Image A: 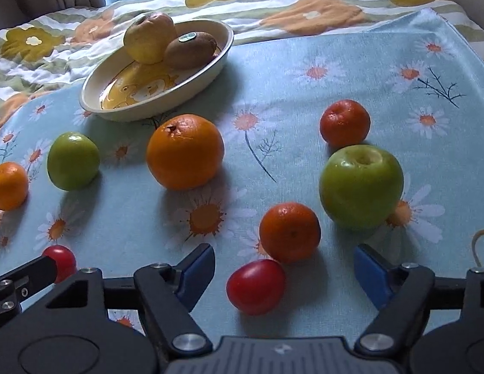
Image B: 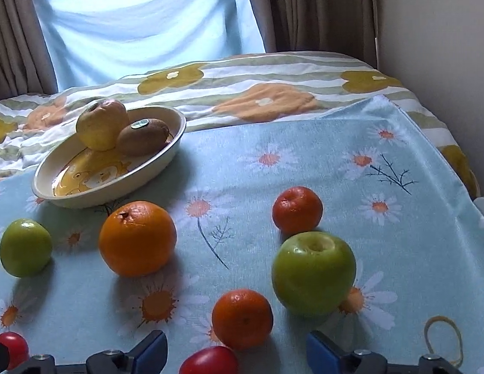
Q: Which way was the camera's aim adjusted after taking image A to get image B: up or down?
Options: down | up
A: up
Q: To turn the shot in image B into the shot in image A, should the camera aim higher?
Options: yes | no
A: no
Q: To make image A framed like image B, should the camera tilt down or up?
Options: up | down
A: up
